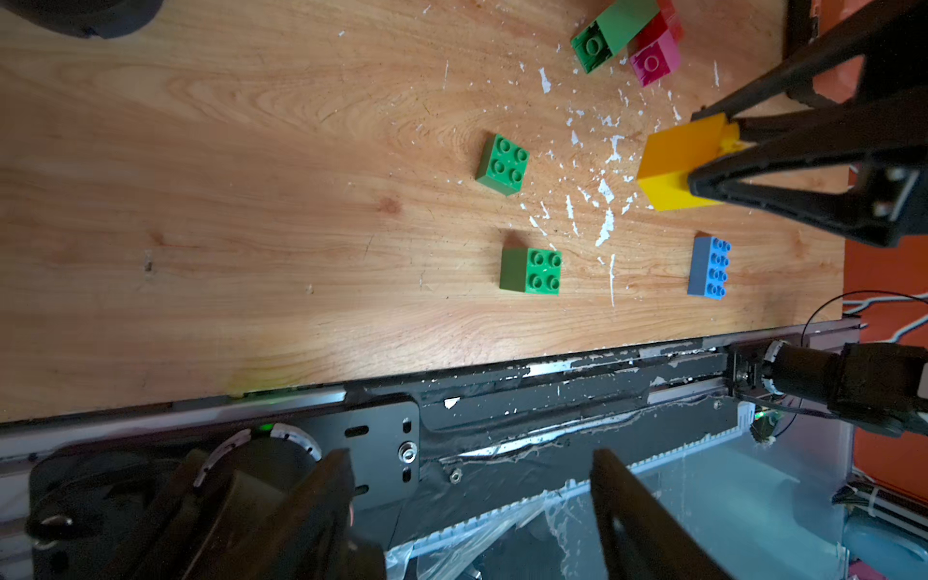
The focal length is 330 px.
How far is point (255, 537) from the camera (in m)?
0.064
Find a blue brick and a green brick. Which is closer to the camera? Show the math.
Blue brick: pixel (710, 248), depth ~ 35.6 cm
Green brick: pixel (529, 270), depth ~ 23.7 cm
Depths: 23.7 < 35.6
Closer: green brick
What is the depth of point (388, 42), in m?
0.226
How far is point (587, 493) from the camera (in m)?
0.320
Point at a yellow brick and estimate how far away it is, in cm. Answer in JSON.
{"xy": [688, 146], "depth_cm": 18.7}
